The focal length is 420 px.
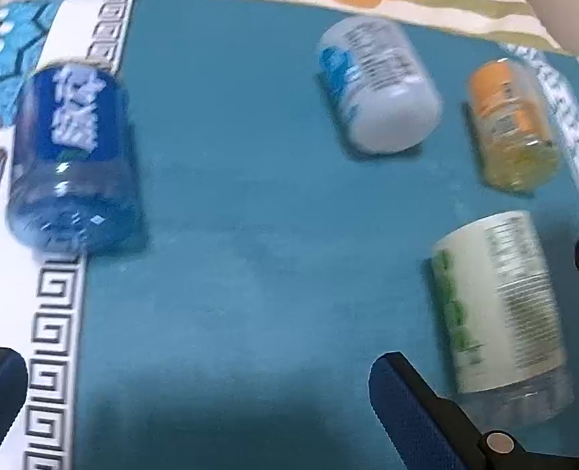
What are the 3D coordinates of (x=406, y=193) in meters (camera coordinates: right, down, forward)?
(0.076, -0.026, 0.262)

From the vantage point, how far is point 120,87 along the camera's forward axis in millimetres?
196

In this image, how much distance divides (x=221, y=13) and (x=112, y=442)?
308 mm

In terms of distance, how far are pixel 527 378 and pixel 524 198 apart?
0.548 ft

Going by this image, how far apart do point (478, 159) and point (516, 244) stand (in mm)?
121

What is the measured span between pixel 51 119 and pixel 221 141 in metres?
0.108

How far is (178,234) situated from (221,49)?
0.149 meters

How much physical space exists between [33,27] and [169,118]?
0.156m

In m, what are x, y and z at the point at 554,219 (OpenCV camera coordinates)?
(0.219, -0.012, 0.290)

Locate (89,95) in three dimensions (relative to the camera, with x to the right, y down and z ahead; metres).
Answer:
(-0.094, -0.068, 0.175)

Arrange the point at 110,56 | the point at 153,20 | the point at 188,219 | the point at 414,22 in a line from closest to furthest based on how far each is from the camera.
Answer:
the point at 188,219 → the point at 110,56 → the point at 153,20 → the point at 414,22

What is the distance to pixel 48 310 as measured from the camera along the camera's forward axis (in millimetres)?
187

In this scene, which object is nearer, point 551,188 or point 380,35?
point 380,35

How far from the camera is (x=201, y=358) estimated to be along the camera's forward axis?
0.197 metres

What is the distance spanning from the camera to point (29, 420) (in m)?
0.162

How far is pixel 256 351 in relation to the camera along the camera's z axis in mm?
205

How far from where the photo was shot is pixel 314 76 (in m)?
0.286

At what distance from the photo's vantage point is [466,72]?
33.2cm

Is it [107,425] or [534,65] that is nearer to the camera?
[107,425]

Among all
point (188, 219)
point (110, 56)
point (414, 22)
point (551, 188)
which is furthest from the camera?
point (414, 22)

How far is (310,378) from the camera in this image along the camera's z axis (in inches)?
8.09

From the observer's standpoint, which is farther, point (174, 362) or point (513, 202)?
point (513, 202)

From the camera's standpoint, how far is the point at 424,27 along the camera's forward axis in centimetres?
34.8
